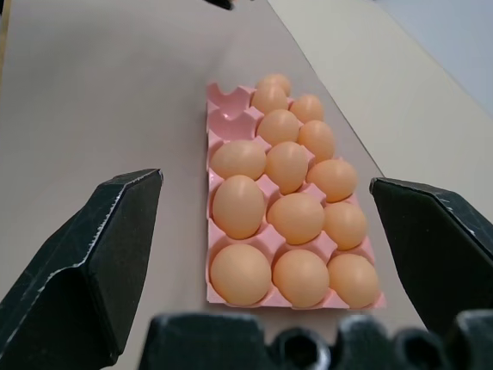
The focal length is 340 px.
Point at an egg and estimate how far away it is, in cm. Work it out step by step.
Position in the image: (237, 202)
Edge pixels: (219, 227), (258, 187)
Span in pixels = √((258 − 219)² + (227 − 187)²) = 56 px
Actual span ≈ 4.2 cm
Distance from the camera = focal length × actual span ÷ span in pixels = 340 × 4.2 ÷ 56 = 25.5 cm
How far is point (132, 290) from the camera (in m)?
0.075
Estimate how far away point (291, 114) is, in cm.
33.7
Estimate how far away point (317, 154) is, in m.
0.332
